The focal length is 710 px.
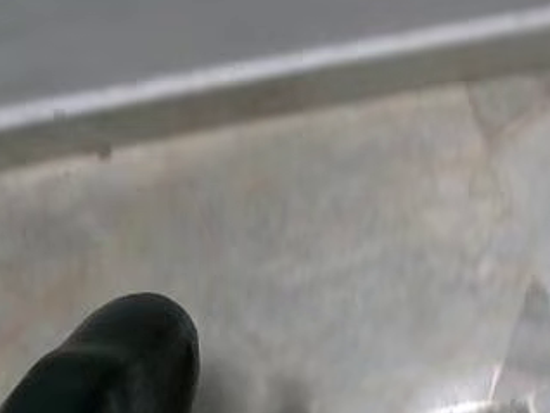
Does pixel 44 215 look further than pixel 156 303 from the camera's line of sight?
Yes

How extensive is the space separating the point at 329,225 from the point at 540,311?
0.217 m

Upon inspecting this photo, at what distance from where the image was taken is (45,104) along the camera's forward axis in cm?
70.2

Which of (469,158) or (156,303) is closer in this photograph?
(156,303)

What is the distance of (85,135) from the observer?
719 millimetres

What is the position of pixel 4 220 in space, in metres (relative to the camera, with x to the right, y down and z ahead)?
(-0.260, 0.015, 0.722)

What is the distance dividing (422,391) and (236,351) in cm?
17.9

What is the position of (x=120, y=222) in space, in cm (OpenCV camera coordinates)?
(-14.7, 1.6, 70.5)

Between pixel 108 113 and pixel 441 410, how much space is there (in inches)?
16.74

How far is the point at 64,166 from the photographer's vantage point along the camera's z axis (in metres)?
0.729

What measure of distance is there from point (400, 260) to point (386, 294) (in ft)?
0.118

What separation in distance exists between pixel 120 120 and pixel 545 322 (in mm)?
452

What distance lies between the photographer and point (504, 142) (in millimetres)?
680

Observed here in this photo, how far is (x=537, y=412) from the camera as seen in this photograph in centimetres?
60.5

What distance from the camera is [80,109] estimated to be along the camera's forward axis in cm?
71.0

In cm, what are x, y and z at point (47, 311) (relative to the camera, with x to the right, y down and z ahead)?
(-21.2, 10.1, 68.9)

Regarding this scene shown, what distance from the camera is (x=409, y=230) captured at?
67.4 cm

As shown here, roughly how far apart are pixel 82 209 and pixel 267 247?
0.602 feet

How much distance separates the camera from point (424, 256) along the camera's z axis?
666 mm

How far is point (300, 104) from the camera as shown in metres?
0.716
